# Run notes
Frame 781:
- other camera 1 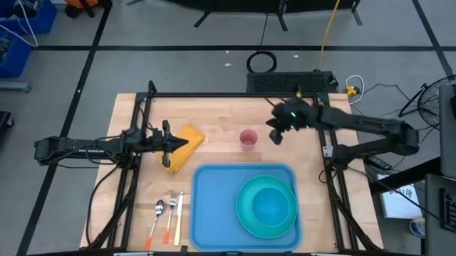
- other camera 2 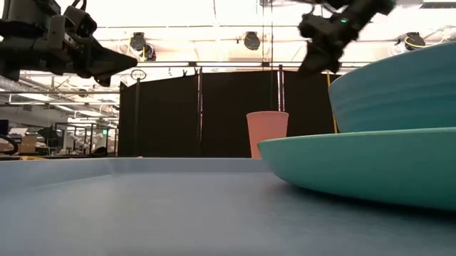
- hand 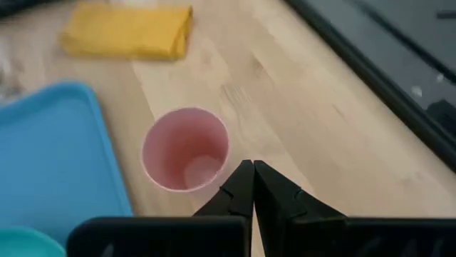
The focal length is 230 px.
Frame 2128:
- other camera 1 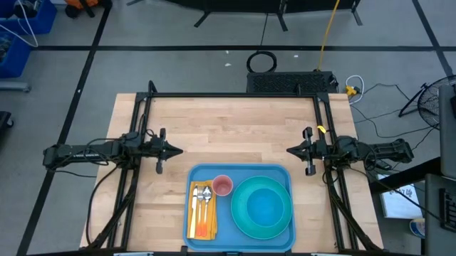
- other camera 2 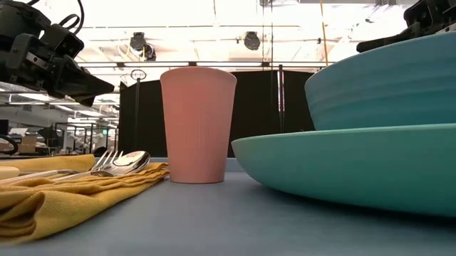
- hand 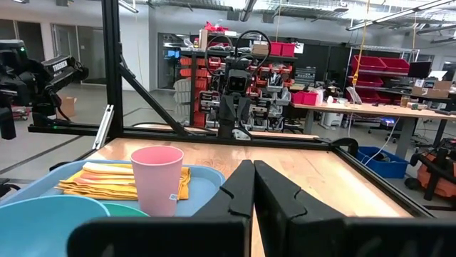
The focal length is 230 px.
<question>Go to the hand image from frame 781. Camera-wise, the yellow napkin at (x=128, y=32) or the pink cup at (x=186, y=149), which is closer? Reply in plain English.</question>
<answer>The nearer one is the pink cup.</answer>
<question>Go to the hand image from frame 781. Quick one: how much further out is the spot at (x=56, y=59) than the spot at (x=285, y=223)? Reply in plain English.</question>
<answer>I'd say 35.0 centimeters.</answer>
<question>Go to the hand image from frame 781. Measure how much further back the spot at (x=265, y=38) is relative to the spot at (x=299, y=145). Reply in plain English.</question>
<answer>Around 9.0 centimeters deeper.</answer>
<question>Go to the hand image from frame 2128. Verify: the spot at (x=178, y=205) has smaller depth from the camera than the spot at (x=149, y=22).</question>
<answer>yes</answer>
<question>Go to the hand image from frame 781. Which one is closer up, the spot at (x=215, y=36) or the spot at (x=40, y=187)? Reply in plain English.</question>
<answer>It's the spot at (x=40, y=187).</answer>
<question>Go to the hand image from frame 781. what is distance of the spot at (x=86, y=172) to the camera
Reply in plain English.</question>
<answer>31.1 centimeters, roughly.</answer>
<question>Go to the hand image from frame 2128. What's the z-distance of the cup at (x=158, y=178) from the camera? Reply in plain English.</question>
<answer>It's about 33.0 centimeters away.</answer>
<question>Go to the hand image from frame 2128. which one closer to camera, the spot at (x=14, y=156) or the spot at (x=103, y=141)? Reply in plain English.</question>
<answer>The spot at (x=103, y=141).</answer>
